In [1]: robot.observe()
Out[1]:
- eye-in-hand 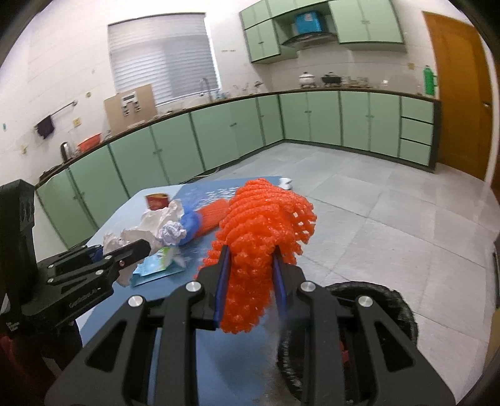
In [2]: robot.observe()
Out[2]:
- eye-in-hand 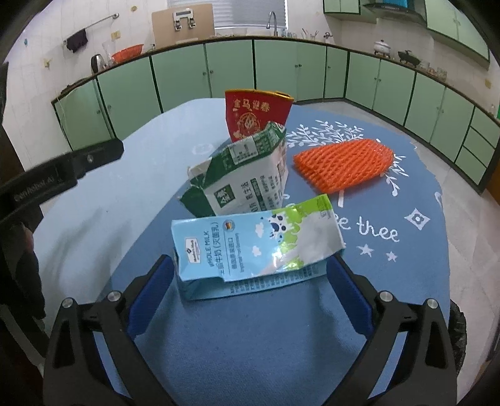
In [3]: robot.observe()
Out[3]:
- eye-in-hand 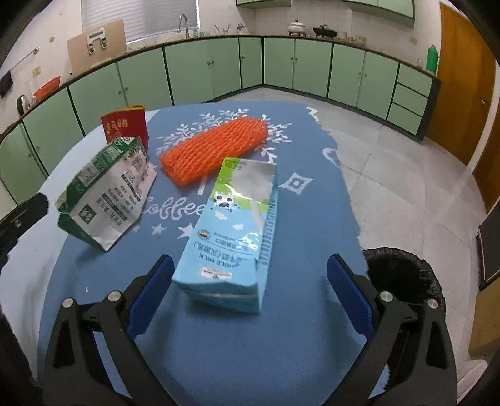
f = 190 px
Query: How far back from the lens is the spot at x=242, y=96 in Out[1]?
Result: 2.06 m
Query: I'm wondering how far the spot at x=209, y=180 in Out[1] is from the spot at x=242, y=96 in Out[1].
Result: 1.11 m
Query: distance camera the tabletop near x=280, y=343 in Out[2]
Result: 0.10 m
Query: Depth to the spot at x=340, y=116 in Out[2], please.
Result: 0.34 m
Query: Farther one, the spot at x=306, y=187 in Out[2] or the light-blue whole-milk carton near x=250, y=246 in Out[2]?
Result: The spot at x=306, y=187 in Out[2]
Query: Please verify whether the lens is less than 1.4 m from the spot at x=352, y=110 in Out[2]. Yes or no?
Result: No
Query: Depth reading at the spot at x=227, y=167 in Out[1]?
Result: 2.21 m
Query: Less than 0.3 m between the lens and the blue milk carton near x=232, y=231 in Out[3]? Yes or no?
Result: Yes
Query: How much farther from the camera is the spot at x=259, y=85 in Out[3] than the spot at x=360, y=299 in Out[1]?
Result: 2.17 m
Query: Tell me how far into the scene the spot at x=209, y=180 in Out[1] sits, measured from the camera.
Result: 1.97 m
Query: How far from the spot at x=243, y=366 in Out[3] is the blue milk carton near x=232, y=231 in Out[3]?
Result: 0.09 m
